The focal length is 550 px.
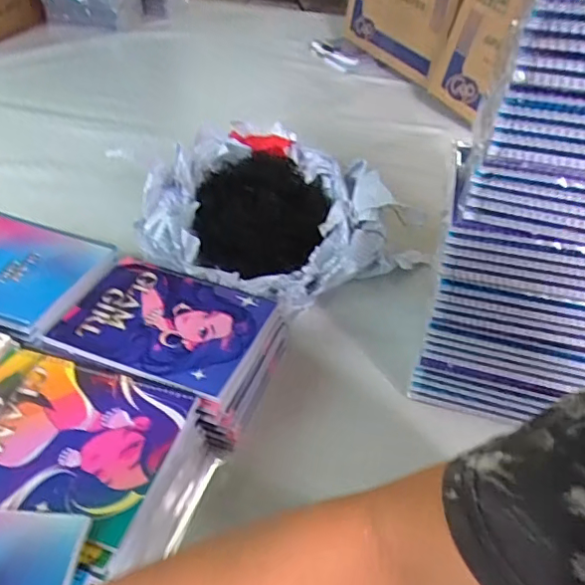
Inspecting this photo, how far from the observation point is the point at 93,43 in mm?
1481

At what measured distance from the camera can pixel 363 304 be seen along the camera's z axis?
0.693m

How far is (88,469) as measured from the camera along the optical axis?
44.9 cm

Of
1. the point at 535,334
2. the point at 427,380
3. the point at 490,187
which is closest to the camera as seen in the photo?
the point at 490,187

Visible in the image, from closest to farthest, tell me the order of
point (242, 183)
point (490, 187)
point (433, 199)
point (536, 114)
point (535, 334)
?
point (536, 114), point (490, 187), point (535, 334), point (242, 183), point (433, 199)

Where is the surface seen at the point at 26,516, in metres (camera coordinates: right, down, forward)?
(-0.197, 0.166, 0.411)

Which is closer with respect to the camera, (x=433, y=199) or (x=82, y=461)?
(x=82, y=461)

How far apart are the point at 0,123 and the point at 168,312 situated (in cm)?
72.1

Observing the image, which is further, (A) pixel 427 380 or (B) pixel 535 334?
(A) pixel 427 380

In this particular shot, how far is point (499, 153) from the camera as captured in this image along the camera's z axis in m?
0.415

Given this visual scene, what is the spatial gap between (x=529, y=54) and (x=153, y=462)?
16.18 inches

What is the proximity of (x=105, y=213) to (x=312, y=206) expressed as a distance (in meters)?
0.330

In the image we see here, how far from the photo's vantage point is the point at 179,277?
63.6 centimetres

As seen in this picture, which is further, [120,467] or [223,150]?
[223,150]

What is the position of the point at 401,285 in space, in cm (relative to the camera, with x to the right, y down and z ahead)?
(14.2, -1.0, 72.5)

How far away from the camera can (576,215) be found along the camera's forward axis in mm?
424

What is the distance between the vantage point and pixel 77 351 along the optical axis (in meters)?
0.547

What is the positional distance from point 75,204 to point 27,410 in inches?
18.27

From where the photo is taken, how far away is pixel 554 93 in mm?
374

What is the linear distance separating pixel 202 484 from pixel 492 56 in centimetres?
88.1

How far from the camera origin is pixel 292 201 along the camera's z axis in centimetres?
71.6

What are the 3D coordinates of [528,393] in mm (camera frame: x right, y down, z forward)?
(236, 101, 553)

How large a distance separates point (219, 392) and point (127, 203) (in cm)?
41.1
